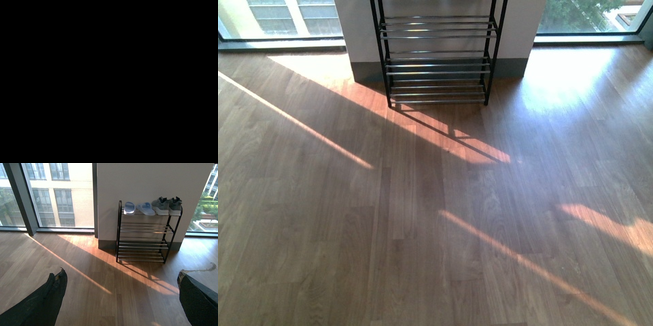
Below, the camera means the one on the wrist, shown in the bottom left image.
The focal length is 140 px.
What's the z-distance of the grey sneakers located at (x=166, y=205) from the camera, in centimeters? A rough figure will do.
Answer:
97 cm
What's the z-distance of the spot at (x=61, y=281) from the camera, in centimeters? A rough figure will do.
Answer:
9 cm
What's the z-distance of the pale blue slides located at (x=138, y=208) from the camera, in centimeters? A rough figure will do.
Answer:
107 cm
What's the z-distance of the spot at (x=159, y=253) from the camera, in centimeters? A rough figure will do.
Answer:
138 cm
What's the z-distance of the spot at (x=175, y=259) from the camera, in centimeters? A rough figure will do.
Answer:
129 cm
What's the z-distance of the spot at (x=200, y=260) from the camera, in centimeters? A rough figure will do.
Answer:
130 cm
